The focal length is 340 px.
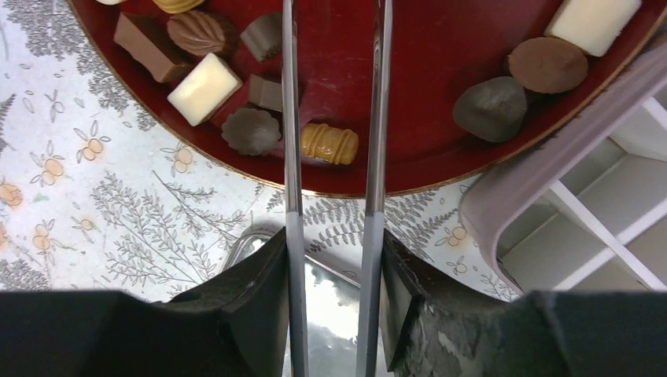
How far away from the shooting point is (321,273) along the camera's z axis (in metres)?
0.223

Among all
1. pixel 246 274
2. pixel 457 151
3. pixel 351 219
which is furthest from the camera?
pixel 351 219

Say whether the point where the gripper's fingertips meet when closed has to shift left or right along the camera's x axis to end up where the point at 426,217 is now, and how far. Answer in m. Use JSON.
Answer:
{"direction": "right", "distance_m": 0.056}

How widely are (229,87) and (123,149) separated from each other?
0.093 meters

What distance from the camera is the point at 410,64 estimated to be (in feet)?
0.594

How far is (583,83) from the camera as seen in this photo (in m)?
0.160

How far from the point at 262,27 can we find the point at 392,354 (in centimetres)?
15.0

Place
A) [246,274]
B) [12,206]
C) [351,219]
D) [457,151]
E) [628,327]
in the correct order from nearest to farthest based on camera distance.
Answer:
[628,327], [246,274], [457,151], [351,219], [12,206]

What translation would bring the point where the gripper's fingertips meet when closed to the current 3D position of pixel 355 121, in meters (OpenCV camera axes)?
(0.011, -0.058, 0.043)

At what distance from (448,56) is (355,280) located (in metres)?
0.144

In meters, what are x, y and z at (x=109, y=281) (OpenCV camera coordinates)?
(-0.166, 0.065, 0.246)

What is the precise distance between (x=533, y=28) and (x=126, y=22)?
20.6 cm

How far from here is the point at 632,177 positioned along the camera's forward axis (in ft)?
0.541

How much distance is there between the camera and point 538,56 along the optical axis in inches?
6.23

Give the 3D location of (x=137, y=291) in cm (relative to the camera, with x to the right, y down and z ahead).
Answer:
(-14.6, 7.3, 24.6)

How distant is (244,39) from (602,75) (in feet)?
0.556

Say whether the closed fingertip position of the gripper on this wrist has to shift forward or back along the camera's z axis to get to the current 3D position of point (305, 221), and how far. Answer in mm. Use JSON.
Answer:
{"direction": "forward", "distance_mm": 67}

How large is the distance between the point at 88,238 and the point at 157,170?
0.259 feet

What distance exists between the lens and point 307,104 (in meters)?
0.192

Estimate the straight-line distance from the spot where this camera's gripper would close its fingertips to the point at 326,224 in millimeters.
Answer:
67

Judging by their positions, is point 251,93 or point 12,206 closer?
point 251,93

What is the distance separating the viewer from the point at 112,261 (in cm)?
24.1

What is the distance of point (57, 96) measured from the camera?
0.692 feet

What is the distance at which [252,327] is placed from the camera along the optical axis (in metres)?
0.071

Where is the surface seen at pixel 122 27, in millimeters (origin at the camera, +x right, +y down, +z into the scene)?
(-110, -85, 172)

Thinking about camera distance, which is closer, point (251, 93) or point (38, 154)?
point (251, 93)

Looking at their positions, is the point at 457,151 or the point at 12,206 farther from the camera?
the point at 12,206
